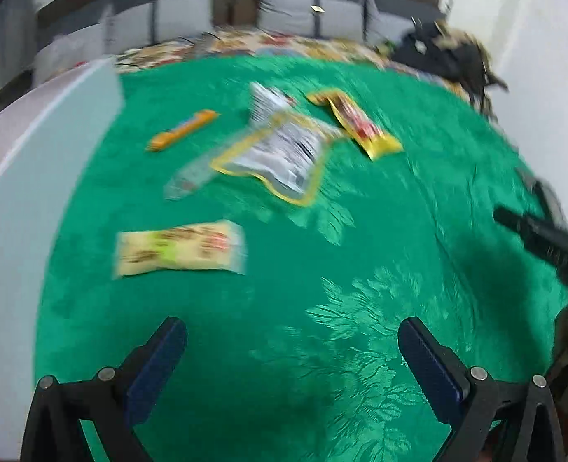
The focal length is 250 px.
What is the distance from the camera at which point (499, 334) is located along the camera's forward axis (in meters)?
0.162

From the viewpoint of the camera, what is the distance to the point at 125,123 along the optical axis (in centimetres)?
30.0

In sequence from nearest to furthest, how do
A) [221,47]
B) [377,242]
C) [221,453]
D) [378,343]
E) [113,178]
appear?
[221,453] < [378,343] < [377,242] < [113,178] < [221,47]

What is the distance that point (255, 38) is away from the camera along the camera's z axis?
2.903 feet

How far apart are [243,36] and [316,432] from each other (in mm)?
1302

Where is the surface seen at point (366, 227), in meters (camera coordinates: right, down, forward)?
(0.073, -0.003, 0.219)

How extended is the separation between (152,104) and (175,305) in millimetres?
337

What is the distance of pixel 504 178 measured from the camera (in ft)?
1.052

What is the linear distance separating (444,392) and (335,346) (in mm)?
103

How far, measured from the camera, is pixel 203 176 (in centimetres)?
22.2

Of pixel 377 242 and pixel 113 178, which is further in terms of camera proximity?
pixel 113 178

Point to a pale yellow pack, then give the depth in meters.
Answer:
(181,249), 0.171 meters

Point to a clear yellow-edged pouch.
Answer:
[279,157]

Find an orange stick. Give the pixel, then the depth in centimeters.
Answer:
(183,130), 26.8 centimeters

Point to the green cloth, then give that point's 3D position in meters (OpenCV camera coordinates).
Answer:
[370,219], at (0.079, -0.012, 0.225)

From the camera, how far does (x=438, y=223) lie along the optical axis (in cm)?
23.2

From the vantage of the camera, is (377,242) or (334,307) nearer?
(334,307)

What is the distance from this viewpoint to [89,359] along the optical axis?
128 millimetres

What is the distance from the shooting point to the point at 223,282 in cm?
17.8

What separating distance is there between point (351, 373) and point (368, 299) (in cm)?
5.8

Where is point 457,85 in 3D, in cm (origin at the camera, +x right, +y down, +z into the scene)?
(87.6, -76.3, 91.6)
